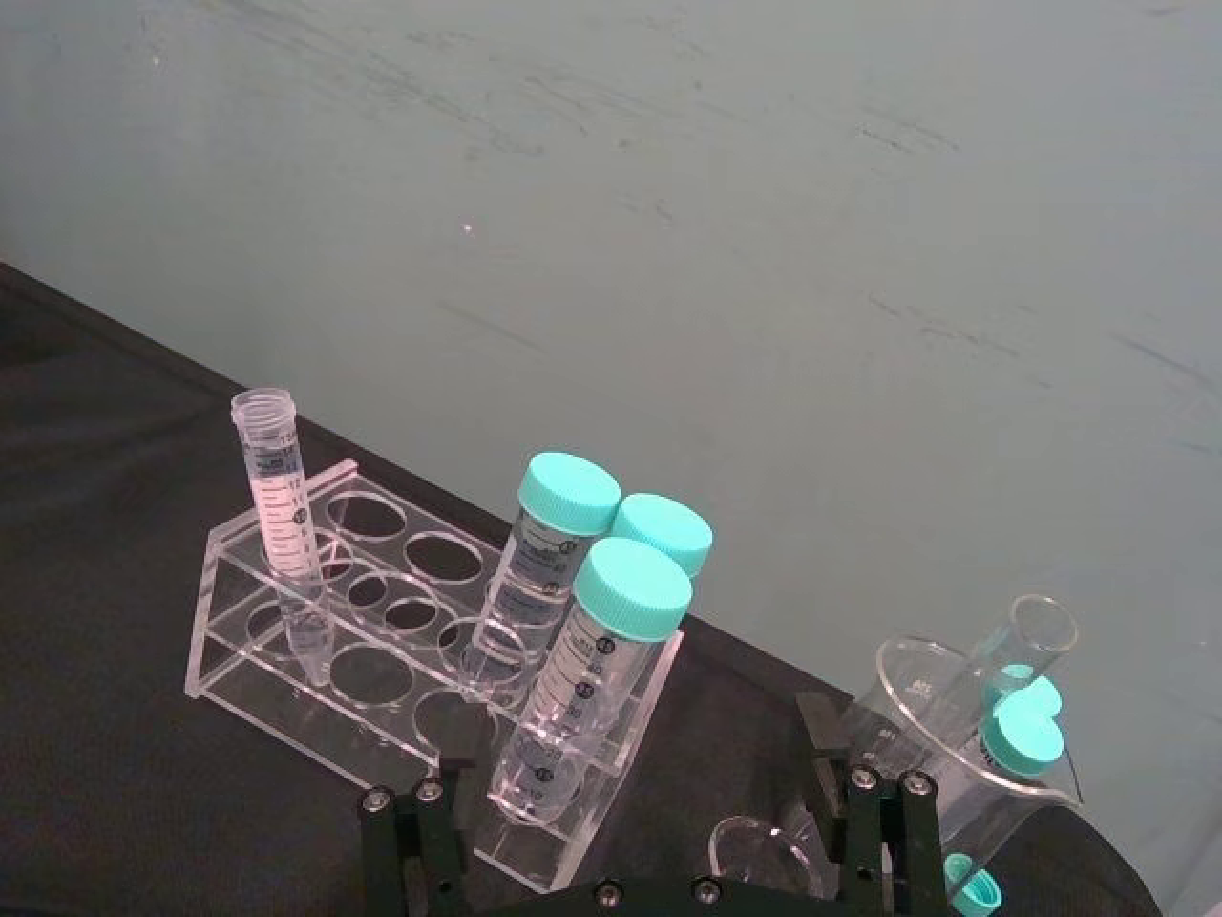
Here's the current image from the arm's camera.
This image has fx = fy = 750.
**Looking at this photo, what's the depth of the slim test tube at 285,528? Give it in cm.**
24.2 centimetres.

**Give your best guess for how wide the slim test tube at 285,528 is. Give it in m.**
0.016 metres.

